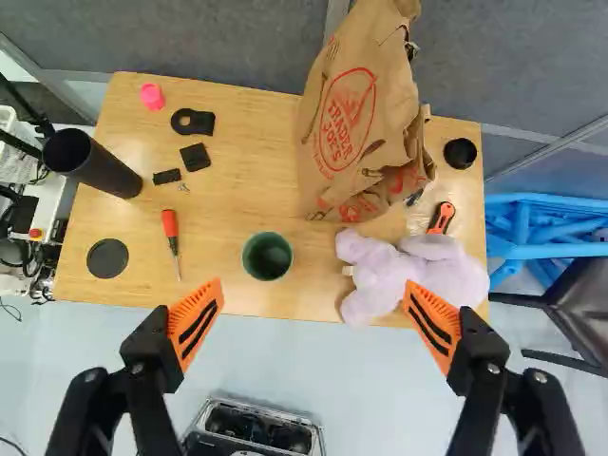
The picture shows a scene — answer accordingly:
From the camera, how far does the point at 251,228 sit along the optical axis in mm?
570

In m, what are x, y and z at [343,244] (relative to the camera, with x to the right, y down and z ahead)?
(0.073, 0.017, 0.535)

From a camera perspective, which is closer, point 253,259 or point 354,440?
point 253,259

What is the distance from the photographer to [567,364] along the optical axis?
3.438 ft

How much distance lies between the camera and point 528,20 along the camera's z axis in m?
0.428

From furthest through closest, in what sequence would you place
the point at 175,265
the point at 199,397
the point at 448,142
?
1. the point at 199,397
2. the point at 448,142
3. the point at 175,265

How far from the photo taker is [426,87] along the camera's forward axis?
62.1 centimetres

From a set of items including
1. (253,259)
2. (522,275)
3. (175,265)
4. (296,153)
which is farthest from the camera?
(522,275)

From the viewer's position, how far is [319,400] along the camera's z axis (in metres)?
1.151

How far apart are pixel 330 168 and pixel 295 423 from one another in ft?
3.916

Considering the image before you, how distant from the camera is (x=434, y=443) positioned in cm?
114.2

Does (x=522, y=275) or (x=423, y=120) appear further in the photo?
(x=522, y=275)

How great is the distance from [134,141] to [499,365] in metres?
0.790

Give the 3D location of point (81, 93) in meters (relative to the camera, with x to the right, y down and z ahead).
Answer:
(-0.780, -0.486, 0.735)

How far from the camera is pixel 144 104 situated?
0.597m

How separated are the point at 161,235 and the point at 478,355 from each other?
632 millimetres

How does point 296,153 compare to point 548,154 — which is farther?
point 548,154

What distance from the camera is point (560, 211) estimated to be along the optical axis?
123.9 cm

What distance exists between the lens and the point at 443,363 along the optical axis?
0.419 ft

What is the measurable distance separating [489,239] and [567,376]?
104.6cm

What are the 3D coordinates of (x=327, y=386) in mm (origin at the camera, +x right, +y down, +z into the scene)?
(76, 766, 1167)

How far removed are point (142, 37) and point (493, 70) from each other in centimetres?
87.1

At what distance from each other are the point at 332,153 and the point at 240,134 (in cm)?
28.4
